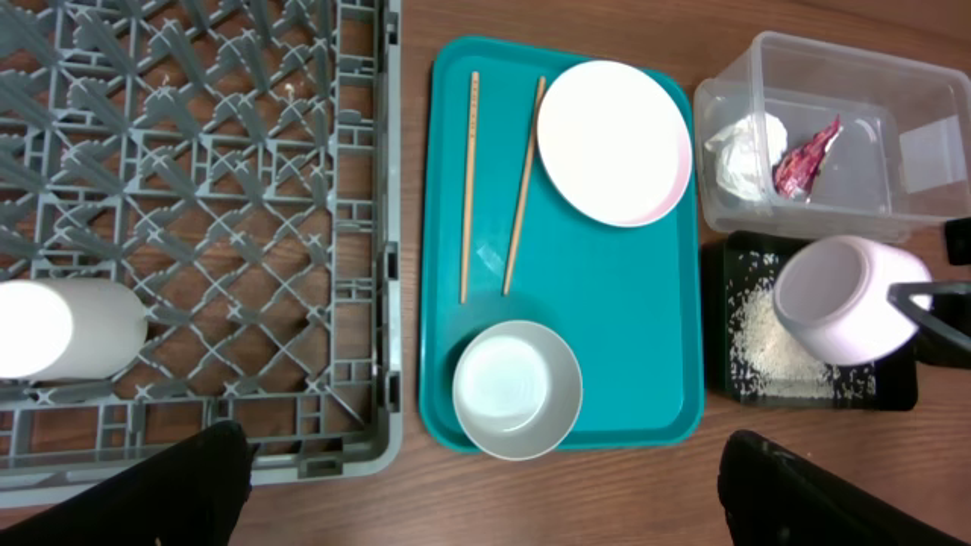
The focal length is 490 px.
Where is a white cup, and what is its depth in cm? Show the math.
Location: (72, 319)
Edges: (73, 279), (73, 378)
Span in pixels = 378 − 279 = 99 px
True span ≈ 6.4 cm
Distance from the camera = focal length × true span / span in pixels = 490 × 6.4 / 99 = 31.7 cm
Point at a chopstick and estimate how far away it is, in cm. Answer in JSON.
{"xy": [540, 85], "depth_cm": 53.3}
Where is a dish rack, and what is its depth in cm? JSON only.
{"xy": [201, 112], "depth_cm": 43.1}
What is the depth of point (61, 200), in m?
0.385
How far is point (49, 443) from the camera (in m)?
0.370
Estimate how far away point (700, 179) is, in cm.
57.1
